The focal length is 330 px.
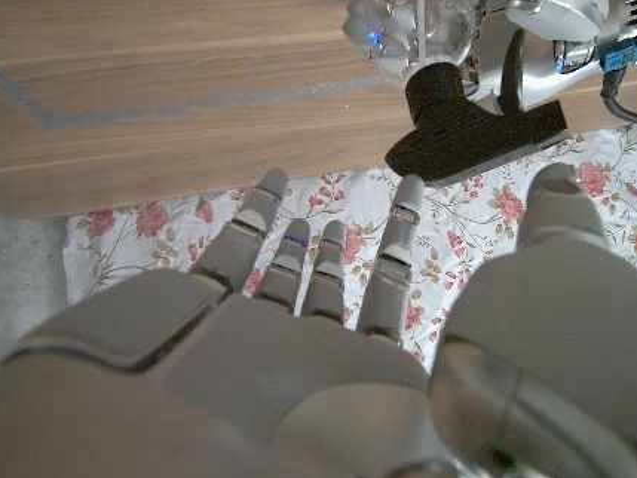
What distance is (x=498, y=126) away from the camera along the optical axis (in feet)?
0.50

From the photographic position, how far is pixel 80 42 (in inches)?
13.47

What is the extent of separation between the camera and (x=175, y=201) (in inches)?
27.51

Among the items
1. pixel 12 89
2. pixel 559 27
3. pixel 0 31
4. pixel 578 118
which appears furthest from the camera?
pixel 578 118

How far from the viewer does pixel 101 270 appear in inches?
26.33

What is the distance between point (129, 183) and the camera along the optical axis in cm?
59.7

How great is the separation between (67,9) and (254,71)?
0.17 m

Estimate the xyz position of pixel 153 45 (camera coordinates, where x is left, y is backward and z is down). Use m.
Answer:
(0.161, -0.353, -0.179)

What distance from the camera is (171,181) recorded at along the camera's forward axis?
0.61 metres

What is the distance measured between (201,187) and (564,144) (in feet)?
2.63

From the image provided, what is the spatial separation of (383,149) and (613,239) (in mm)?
555

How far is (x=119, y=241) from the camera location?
68.1cm

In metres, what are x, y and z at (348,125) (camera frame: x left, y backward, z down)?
(-0.051, -0.536, -0.171)

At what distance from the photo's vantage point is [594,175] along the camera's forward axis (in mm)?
696

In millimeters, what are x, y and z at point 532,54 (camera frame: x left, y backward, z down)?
(-154, -221, -123)

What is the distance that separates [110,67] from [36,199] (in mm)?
350

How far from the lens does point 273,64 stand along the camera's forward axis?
0.40 meters

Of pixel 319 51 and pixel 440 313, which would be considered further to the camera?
pixel 440 313

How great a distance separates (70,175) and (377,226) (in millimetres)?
520

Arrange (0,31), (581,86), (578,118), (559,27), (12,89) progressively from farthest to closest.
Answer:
(578,118), (581,86), (12,89), (0,31), (559,27)

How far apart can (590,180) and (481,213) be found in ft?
0.91

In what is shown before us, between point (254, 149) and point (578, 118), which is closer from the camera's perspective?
point (254, 149)

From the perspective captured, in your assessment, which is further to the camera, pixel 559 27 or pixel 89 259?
pixel 89 259
